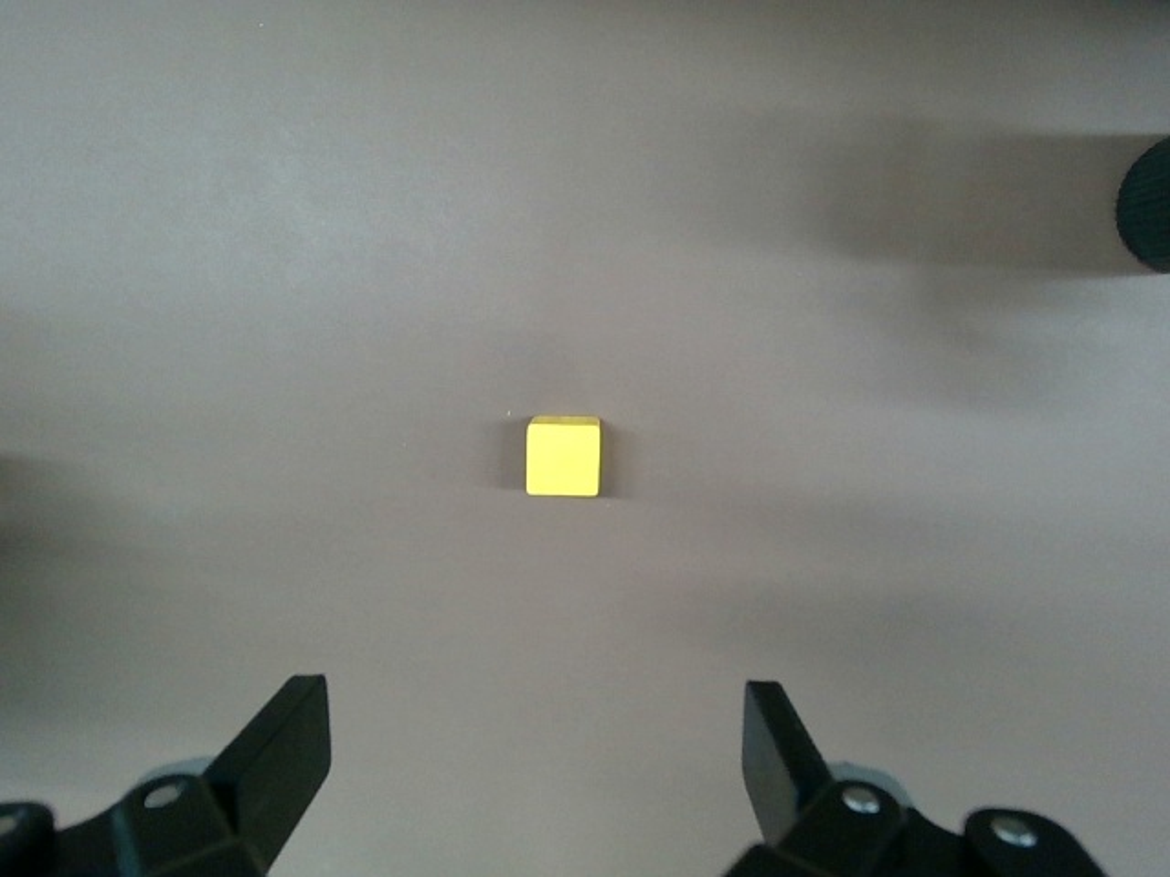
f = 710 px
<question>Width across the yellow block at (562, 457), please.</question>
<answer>53 mm</answer>
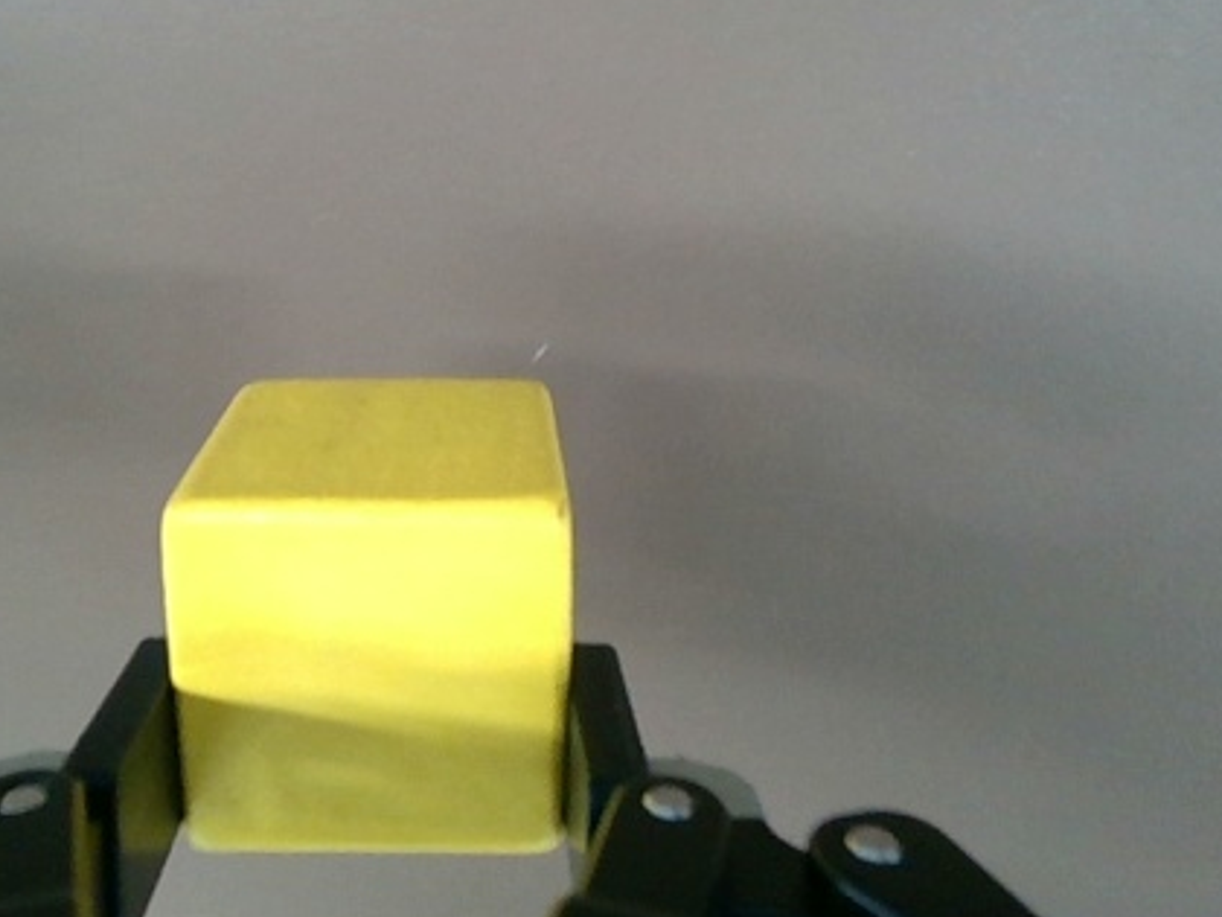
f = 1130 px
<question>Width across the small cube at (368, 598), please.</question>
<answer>50 mm</answer>
